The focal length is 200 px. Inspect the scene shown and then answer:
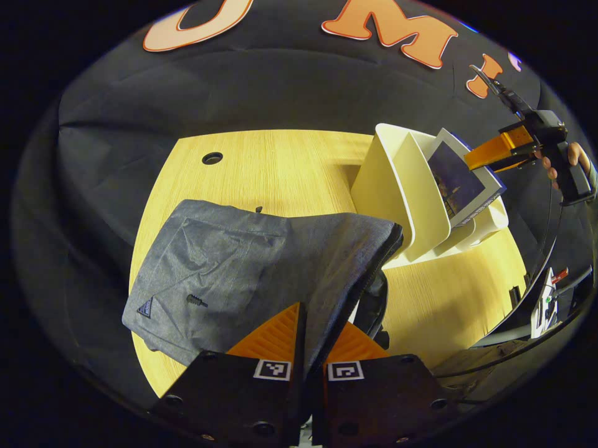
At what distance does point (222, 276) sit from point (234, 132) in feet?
1.696

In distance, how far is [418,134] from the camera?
333 millimetres

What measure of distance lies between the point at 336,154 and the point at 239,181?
290 millimetres

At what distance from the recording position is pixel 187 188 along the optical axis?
43.2 centimetres

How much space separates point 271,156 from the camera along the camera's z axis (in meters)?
0.515

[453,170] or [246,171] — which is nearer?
[453,170]

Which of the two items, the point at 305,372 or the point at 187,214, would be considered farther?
the point at 187,214

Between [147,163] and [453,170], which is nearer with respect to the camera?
[453,170]

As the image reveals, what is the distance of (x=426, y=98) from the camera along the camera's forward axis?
0.420 meters

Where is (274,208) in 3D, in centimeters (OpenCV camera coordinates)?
(-5.2, -3.7, 41.7)

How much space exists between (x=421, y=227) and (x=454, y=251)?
0.661 feet

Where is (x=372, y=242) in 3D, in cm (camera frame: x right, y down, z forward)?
(4.5, 1.3, 11.4)

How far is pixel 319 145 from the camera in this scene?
22.08 inches

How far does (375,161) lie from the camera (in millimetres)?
336

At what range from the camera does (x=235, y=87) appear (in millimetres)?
387

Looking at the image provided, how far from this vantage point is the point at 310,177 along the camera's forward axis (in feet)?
1.584

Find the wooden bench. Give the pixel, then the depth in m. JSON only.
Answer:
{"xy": [276, 168], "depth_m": 0.490}

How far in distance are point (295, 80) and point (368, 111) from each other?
0.843 ft
